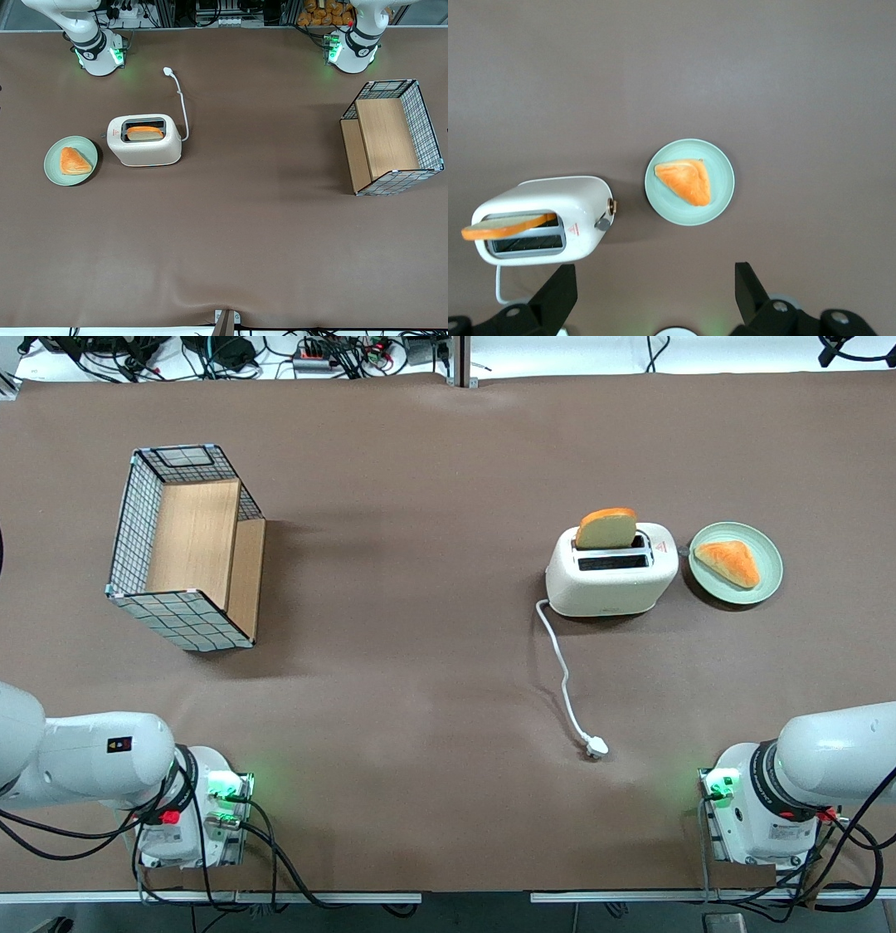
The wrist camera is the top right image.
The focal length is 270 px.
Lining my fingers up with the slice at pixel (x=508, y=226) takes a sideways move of 25.1 centimeters left.
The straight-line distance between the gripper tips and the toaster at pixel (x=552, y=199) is 37.9 centimeters.
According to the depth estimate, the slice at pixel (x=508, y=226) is 41.6 centimeters from the camera.
